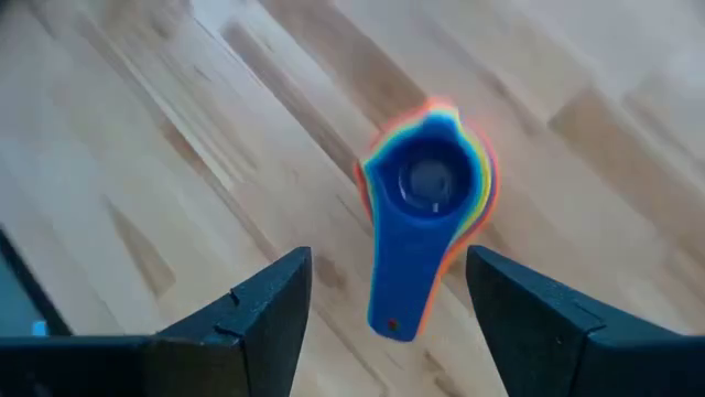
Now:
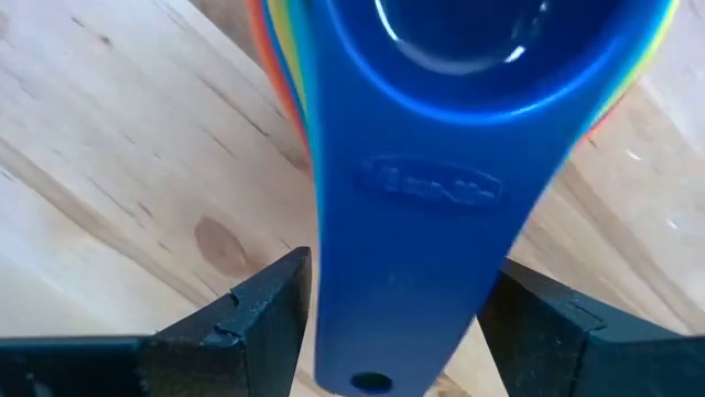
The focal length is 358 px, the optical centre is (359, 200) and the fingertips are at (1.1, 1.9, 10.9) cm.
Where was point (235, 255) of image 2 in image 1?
[332, 276]
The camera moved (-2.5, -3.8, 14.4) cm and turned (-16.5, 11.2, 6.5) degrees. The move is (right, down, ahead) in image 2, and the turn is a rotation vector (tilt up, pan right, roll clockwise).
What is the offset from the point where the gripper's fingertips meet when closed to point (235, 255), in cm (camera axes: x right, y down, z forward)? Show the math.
Same point in image 1: (332, 276)
Lens distortion: small
Corrected for the turn = (332, 276) rotated by (16.5, -11.2, -6.5) degrees = (264, 179)
Parallax in y = 179 − 255 = -76 px
Pixels from centre = 179 − 200 = -21 px
Depth = (focal length × move down − pixels from centre × move ahead) ÷ parallax = (358 × (-3.8) − (-21) × 14.4) ÷ (-76) = (-1360.4 − (-302.4)) ÷ (-76) = -1058 ÷ (-76) = 13.9 cm
Right of the camera = (x − centre x) × depth ÷ focal length = (235 − 359) × 13.9 ÷ 358 = -4.8 cm
Down from the camera = (y − centre y) × depth ÷ focal length = (255 − 200) × 13.9 ÷ 358 = 2.1 cm
From the fingertips = (right, down, depth) − fingertips = (-4.8, 2.1, 13.9) − (1.1, 1.9, 10.9) = (-5.9, 0.2, 3.0) cm
Between the fingers? no
